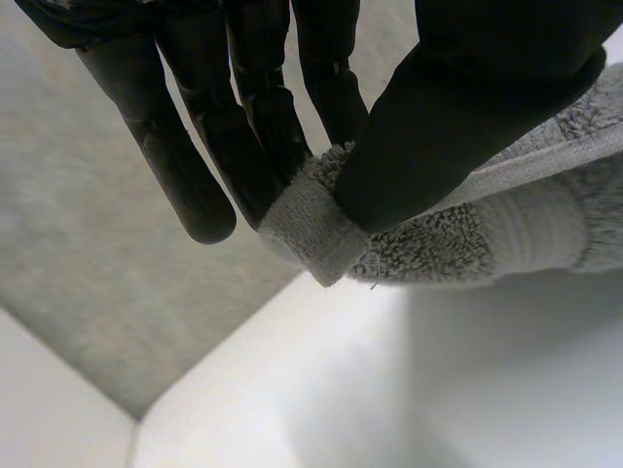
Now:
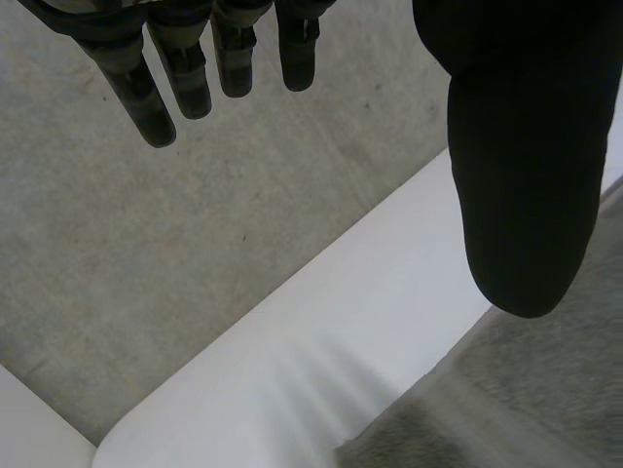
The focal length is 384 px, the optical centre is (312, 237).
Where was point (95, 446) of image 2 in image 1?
[137, 421]
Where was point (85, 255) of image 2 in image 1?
[119, 243]
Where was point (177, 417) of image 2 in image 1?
[214, 395]
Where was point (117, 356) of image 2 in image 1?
[153, 338]
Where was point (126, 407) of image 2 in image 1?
[163, 386]
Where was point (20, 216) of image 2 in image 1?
[58, 208]
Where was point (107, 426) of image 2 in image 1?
[147, 404]
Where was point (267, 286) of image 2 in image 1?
[293, 268]
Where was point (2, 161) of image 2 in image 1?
[38, 155]
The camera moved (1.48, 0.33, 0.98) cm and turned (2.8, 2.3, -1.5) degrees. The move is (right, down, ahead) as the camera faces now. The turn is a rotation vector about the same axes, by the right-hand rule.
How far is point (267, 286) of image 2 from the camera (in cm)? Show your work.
Same point in image 1: (293, 268)
Lens distortion: small
Without the rotation = (293, 268) rotated by (-2.8, -2.3, 1.5) degrees = (276, 286)
Disparity in x = 276 - 267 = 9 px, too small to triangulate
Estimated depth ≈ 63.0 cm
